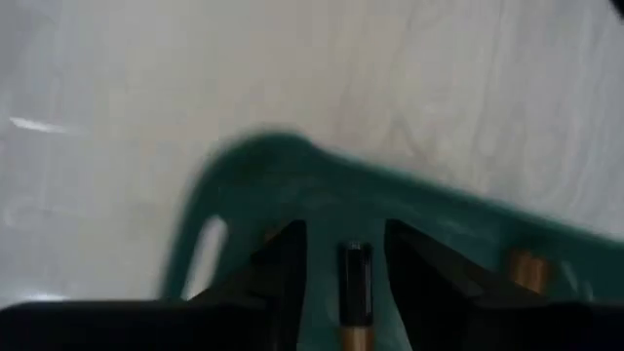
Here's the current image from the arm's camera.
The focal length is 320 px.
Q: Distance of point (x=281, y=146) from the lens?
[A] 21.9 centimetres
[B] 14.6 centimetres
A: [B] 14.6 centimetres
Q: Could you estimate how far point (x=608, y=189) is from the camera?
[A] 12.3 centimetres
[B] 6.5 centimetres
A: [A] 12.3 centimetres
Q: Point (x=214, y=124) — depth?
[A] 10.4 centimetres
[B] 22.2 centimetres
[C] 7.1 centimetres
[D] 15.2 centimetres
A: [D] 15.2 centimetres
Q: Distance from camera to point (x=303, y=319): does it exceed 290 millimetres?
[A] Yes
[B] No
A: [B] No
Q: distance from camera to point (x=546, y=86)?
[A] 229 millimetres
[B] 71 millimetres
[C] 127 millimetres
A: [C] 127 millimetres
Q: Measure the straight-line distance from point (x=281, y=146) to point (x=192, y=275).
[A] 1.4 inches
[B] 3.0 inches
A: [B] 3.0 inches
